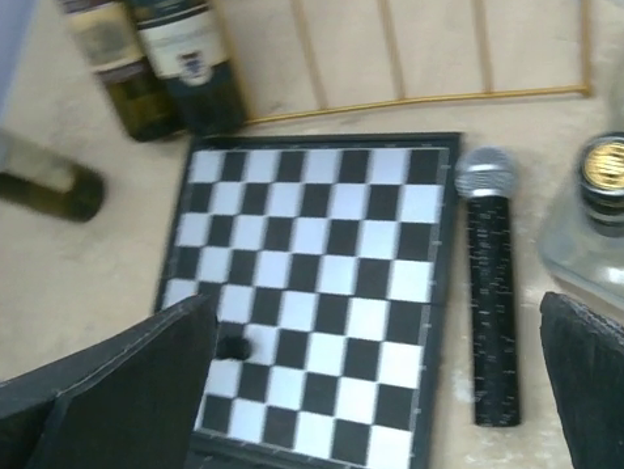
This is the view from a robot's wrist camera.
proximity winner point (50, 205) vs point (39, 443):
point (39, 443)
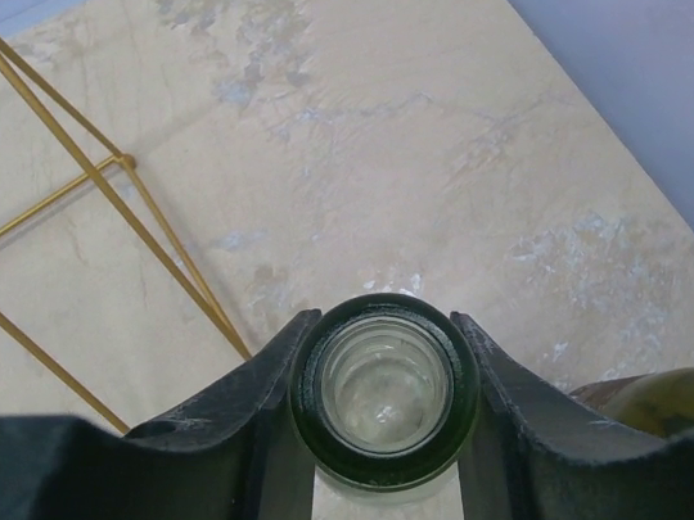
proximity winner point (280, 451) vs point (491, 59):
point (280, 451)
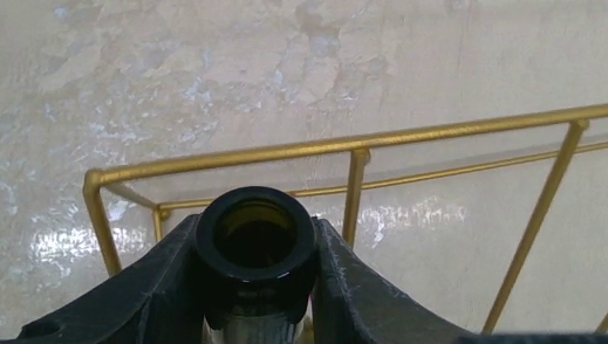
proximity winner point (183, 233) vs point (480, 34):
point (183, 233)
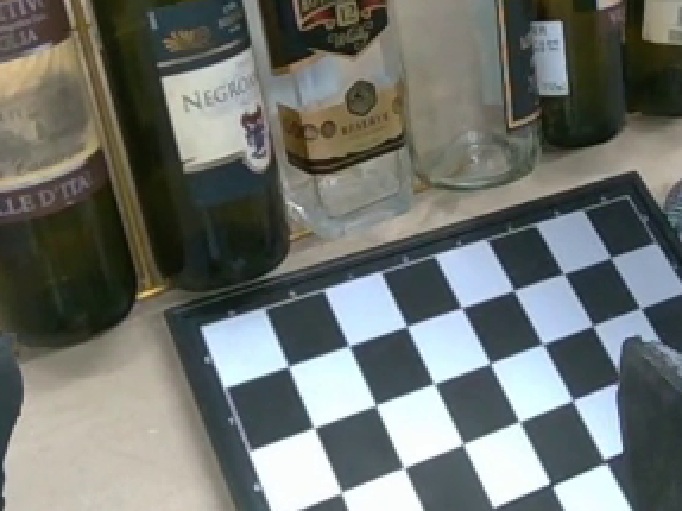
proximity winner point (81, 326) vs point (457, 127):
point (81, 326)
